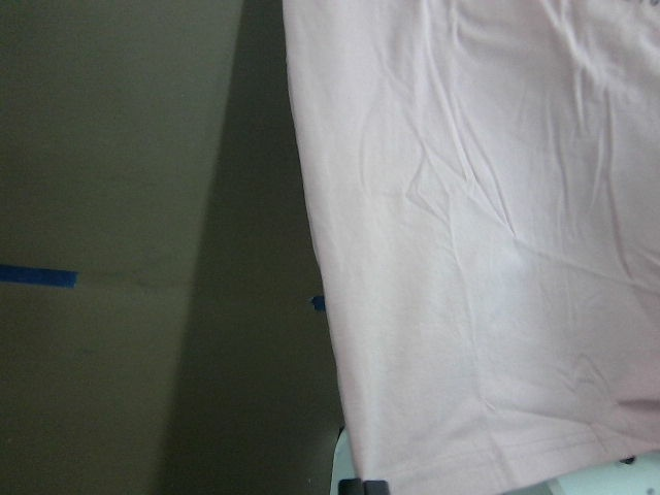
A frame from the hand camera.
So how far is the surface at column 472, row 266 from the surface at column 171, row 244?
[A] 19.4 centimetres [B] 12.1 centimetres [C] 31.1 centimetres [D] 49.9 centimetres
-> [A]
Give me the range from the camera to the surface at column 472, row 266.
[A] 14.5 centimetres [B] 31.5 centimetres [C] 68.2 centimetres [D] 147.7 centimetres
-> [B]
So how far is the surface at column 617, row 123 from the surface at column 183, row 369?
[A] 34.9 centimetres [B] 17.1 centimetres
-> [A]
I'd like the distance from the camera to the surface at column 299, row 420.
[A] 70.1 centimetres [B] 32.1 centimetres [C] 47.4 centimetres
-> [B]
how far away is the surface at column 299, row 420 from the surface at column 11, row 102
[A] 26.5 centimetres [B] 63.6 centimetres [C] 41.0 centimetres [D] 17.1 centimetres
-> [A]
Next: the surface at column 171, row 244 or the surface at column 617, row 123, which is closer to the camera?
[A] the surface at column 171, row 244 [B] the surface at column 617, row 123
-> [A]
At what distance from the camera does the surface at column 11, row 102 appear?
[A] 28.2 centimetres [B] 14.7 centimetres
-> [A]
